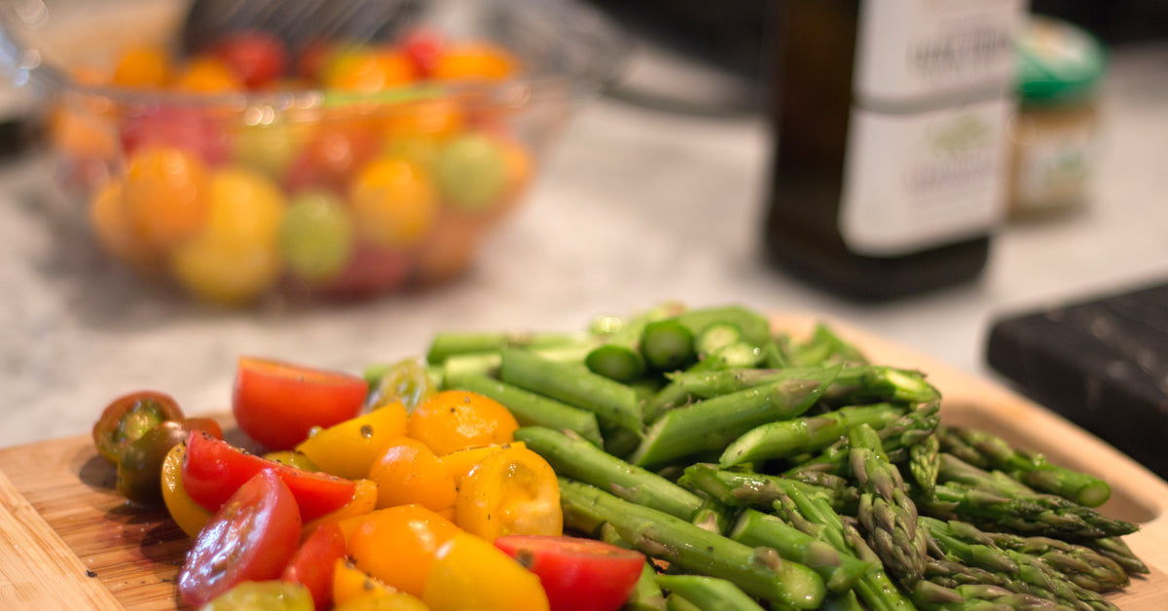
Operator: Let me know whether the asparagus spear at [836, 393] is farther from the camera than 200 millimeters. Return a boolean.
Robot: True
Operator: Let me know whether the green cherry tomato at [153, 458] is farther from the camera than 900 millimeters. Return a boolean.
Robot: False
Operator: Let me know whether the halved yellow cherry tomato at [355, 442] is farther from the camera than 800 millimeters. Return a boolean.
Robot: False
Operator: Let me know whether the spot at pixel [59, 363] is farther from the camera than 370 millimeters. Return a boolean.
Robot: True
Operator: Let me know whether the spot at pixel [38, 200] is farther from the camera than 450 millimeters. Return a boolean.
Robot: True
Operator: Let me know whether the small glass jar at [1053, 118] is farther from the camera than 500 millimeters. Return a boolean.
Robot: True
